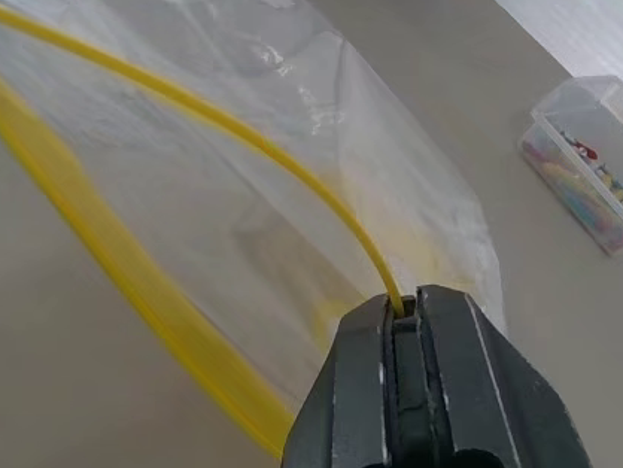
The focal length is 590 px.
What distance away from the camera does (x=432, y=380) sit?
70mm

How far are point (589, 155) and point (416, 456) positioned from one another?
13.48 inches

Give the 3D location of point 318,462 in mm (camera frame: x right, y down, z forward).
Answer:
(1, 25, 63)

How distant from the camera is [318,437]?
0.216ft

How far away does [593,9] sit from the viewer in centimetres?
66.6

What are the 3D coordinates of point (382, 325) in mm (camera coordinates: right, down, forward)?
(10, 13, 82)

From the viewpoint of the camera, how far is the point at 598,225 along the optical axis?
1.066ft

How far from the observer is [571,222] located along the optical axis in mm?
330

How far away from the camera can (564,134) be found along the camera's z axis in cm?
34.9

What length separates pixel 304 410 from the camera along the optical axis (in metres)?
0.071

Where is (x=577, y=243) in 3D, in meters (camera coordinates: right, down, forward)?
(0.146, 0.005, 0.315)

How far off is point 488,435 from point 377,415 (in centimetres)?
1.2

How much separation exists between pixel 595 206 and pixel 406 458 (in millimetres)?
302

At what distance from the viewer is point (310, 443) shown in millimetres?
66

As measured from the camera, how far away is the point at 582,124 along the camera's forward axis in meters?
0.362

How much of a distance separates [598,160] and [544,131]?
4.5 cm
